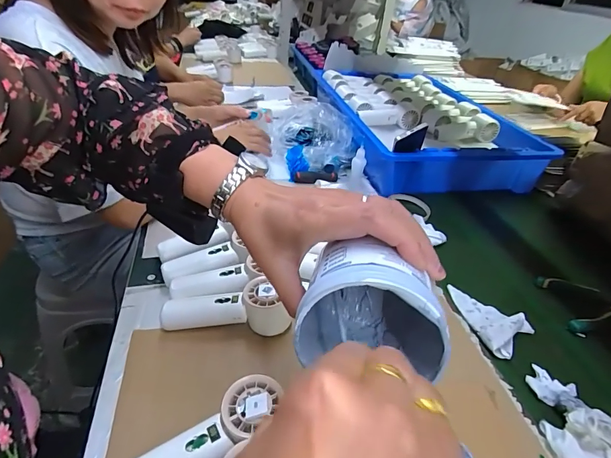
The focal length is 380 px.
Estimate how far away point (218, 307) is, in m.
0.44
